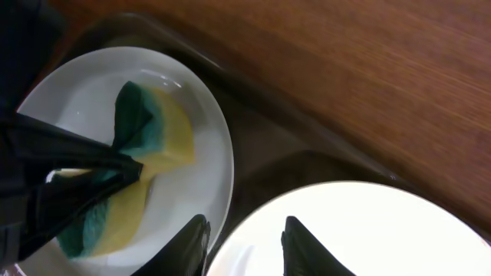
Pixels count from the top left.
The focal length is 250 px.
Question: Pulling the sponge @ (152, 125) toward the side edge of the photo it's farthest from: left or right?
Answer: right

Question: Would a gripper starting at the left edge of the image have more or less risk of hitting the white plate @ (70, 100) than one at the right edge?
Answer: more

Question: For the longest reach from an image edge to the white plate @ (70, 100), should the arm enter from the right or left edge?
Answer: right

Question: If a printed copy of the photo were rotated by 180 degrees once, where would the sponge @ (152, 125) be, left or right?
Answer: right

